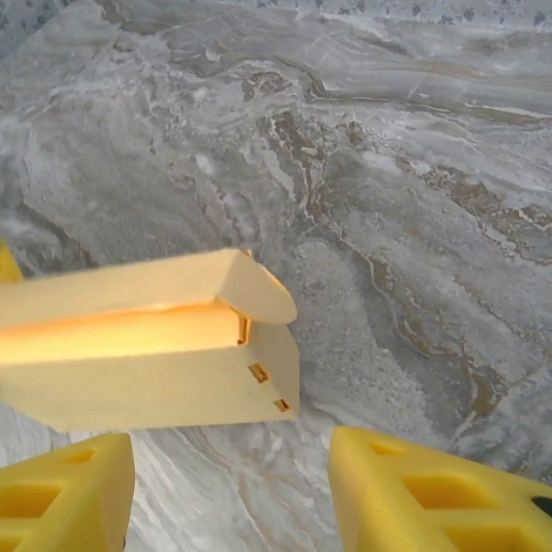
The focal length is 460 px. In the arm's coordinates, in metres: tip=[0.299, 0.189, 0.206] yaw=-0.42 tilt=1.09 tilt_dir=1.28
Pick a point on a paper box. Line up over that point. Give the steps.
Paper box: pixel (154, 376)
Going straight down, the gripper lands at: (317, 549)
Error right in the picture ~ -0.048 m
Error up in the picture ~ 0.051 m
Picture right, in the arm's axes = (cos(yaw), sin(yaw)) = (cos(-0.42), sin(-0.42)) = (0.913, -0.408)
Picture up, in the arm's axes = (-sin(yaw), cos(yaw)) = (0.408, 0.913)
Move = error right * picture right + error up * picture up = -0.048 * (0.913, -0.408) + 0.051 * (0.408, 0.913) = (-0.023, 0.066) m
New position = tip + move = (0.299, 0.189) + (-0.023, 0.066) = (0.276, 0.255) m
Length of the move = sqrt((-0.023)**2 + 0.066**2) = 0.070 m
Lined up to begin with (within 0.02 m)? 0.070 >= 0.02, so no
